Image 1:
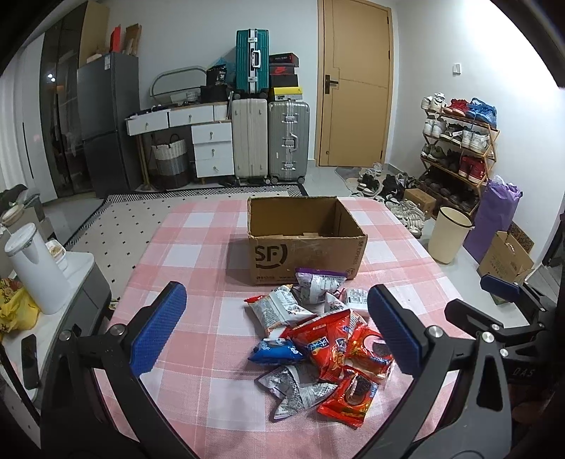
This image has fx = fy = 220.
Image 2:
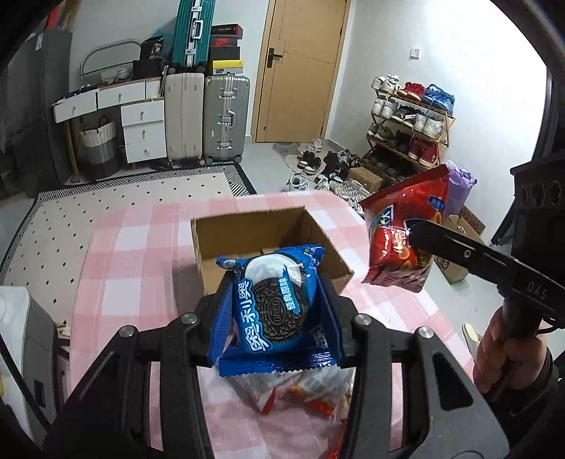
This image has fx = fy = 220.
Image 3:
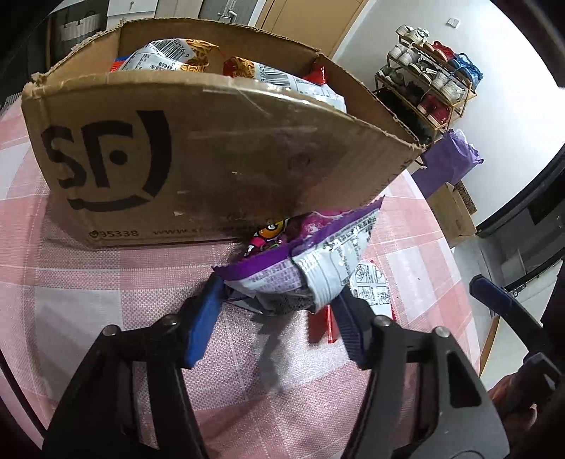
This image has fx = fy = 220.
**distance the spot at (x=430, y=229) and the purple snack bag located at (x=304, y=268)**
Around 0.38 meters.

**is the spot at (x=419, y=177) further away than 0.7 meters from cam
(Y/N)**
Y

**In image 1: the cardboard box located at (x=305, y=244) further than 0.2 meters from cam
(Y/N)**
Y

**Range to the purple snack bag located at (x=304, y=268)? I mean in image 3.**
I'd estimate 0.09 meters.

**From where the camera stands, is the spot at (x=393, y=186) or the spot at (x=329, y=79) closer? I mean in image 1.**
The spot at (x=393, y=186) is nearer.

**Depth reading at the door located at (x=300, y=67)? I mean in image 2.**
Roughly 2.71 meters.

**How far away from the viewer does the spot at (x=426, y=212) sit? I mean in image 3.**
Looks like 0.37 meters.

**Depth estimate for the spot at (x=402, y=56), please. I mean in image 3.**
Somewhere near 1.38 meters.

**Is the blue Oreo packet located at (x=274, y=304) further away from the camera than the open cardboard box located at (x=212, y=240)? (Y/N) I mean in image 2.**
N

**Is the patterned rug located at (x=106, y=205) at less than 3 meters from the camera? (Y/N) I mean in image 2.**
Y

